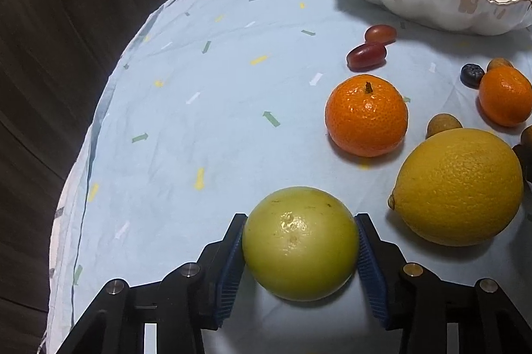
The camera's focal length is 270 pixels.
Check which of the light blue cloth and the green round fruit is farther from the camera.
That would be the light blue cloth.
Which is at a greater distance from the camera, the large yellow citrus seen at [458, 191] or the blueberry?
It's the blueberry.
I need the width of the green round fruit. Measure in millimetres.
Around 43 millimetres across.
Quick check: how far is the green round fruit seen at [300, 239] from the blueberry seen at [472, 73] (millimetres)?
Straight line: 184 millimetres.
